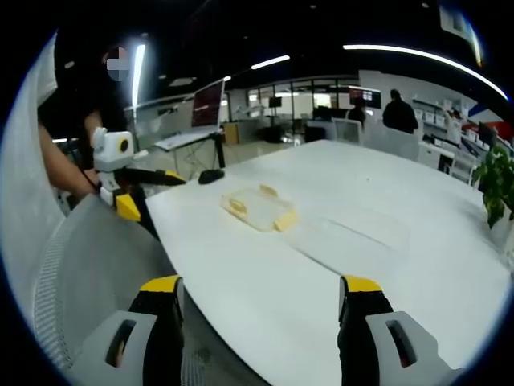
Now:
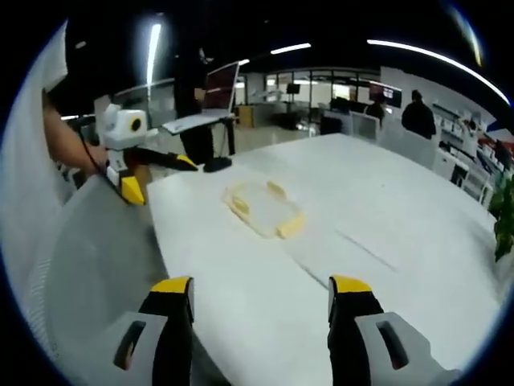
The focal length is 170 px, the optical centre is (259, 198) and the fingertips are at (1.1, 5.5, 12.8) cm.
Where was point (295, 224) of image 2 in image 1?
[290, 218]
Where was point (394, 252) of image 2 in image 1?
[388, 235]
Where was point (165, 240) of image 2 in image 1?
[170, 246]
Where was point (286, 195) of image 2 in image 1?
[278, 195]
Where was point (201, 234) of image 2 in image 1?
[204, 235]
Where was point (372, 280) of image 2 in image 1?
[370, 261]
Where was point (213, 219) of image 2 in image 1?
[213, 222]
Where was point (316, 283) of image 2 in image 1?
[317, 265]
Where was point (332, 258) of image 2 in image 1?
[330, 244]
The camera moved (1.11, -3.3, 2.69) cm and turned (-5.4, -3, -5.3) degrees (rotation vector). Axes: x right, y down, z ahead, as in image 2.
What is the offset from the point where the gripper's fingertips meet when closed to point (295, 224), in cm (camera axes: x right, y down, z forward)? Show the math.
Same point in image 1: (290, 218)
Lens distortion: small
Corrected for the turn = (290, 218) rotated by (5.4, 3, 5.3) degrees = (298, 205)
Parallax in y = 205 - 224 = -19 px
Pixels from centre = 205 - 198 = 7 px
Depth = (focal length · move down - pixels from centre · move ahead) / parallax = (170 · (-3.3) - 7 · 2.69) / (-19) = (-561 - 18.83) / (-19) = -579.83 / (-19) = 30.5 cm
Right of the camera = (x - centre x) · depth / focal length = (295 - 259) · 30.5 / 170 = 6.5 cm
Down from the camera = (y - centre y) · depth / focal length = (224 - 198) · 30.5 / 170 = 4.7 cm
From the fingertips = (right, down, depth) - fingertips = (6.5, 4.7, 30.5) - (1.1, 5.5, 12.8) = (5.4, -0.8, 17.7) cm
Between the fingers? no
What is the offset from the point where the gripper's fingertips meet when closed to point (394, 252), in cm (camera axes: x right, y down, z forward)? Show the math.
Same point in image 1: (388, 235)
Lens distortion: too large to triangulate
Depth ≈ 23.1 cm
Right of the camera ≈ 25.0 cm
Down from the camera ≈ 10.2 cm
From the fingertips = (right, down, depth) - fingertips = (25.0, 10.2, 23.1) - (1.1, 5.5, 12.8) = (23.9, 4.7, 10.3) cm
Between the fingers? no
